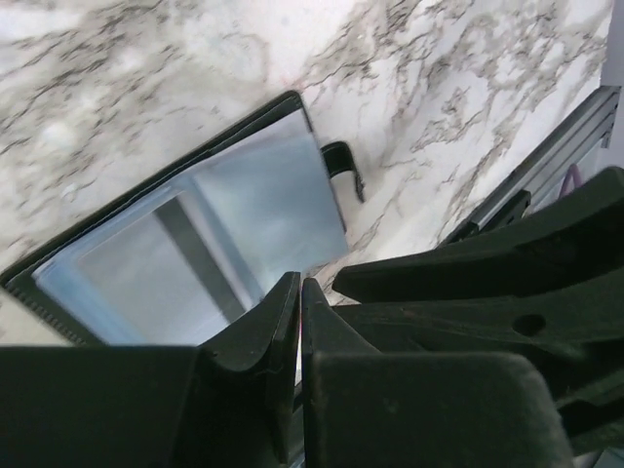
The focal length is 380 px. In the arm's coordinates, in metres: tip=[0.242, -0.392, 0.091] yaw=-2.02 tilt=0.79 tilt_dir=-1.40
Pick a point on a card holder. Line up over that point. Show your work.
Card holder: pixel (63, 282)
Going straight down, the gripper lands at: (220, 232)
Offset right in the image ≈ -0.072 m
Offset up in the image ≈ -0.001 m
Image right, in the arm's axes = (cos(yaw), sin(yaw)) = (cos(-2.02), sin(-2.02)) = (-0.434, -0.901)
Image up, in the arm's axes = (-sin(yaw), cos(yaw)) = (0.901, -0.434)
Move = offset right * image right + offset up * image up = -0.072 * (-0.434, -0.901) + (-0.001) * (0.901, -0.434) = (0.030, 0.065) m
Goal = tip + move = (0.242, -0.392) + (0.030, 0.065) = (0.272, -0.327) m
Distance to move = sqrt(0.030^2 + 0.065^2) = 0.072 m
Lined up to begin with (within 0.02 m)? 0.072 >= 0.02, so no
